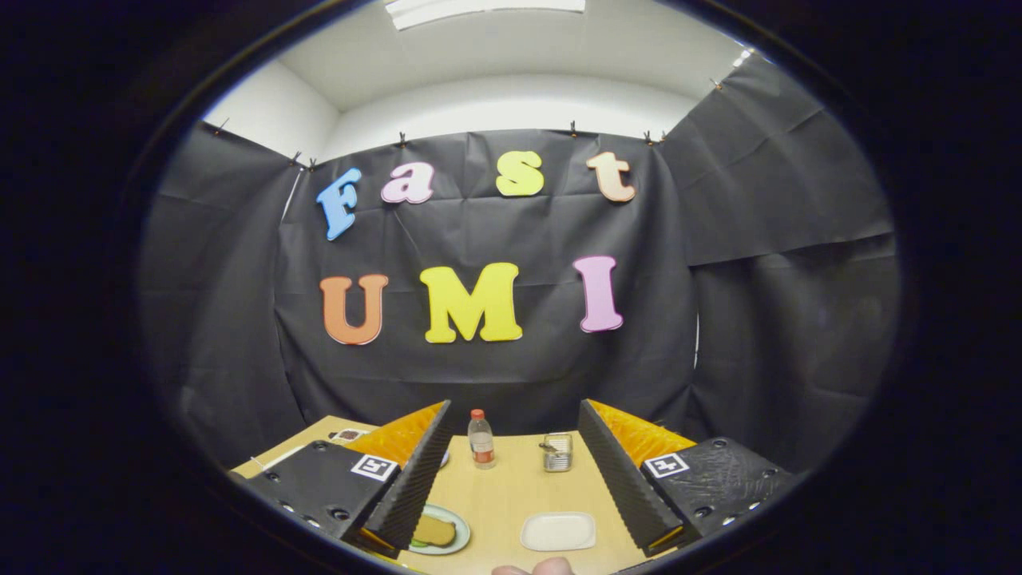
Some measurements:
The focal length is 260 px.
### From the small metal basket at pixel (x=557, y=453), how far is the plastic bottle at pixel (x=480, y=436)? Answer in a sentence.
The 3D distance between the small metal basket at pixel (x=557, y=453) and the plastic bottle at pixel (x=480, y=436) comes to 20.0 cm.

